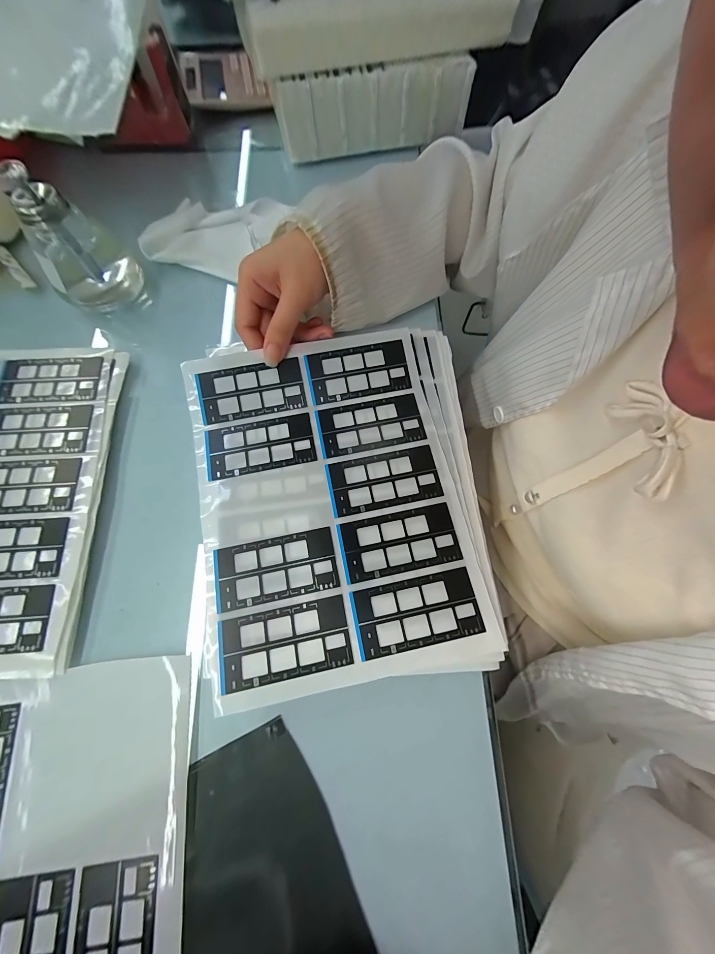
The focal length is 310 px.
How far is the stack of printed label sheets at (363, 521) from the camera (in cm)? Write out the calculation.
Edges: (306, 343), (363, 683)
Real span ≈ 27.8 cm
Apparent span = sqrt((363 - 306)^2 + (683 - 343)^2) = 345 px
Distance = focal length * real span / apparent span = 310 * 27.8 / 345 = 25.0 cm
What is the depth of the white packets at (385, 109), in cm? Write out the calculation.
Edges: (277, 122), (469, 95)
Real span ≈ 22.3 cm
Apparent span = sqrt((469 - 277)^2 + (122 - 95)^2) = 194 px
Distance = focal length * real span / apparent span = 310 * 22.3 / 194 = 35.6 cm
